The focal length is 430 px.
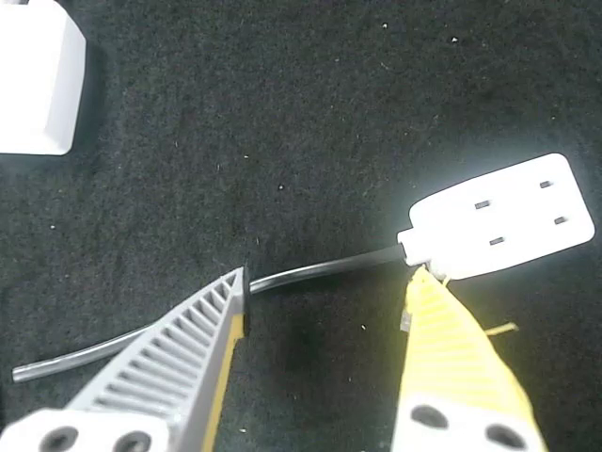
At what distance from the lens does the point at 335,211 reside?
0.156 metres

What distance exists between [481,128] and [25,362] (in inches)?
7.23

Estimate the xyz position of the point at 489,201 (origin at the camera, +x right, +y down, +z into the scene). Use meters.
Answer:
(0.063, -0.006, 0.136)

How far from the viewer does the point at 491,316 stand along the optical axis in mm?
148

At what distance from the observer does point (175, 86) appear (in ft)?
0.552

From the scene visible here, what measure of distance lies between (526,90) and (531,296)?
7.9 centimetres

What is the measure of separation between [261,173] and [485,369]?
0.330 ft

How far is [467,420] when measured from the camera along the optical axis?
0.074 meters

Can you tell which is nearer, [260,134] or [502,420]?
[502,420]

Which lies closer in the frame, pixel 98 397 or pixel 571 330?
pixel 98 397

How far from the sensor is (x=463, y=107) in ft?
0.543

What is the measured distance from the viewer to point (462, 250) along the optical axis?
135 mm

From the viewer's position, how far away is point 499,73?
16.9 cm

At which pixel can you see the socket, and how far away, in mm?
(499, 219), 135 mm

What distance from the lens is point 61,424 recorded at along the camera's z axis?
2.60 inches

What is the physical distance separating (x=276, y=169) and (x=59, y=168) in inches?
3.19

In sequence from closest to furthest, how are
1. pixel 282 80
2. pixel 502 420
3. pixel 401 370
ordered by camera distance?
pixel 502 420 < pixel 401 370 < pixel 282 80

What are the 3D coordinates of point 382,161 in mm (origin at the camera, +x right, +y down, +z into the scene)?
(35, -22, 161)
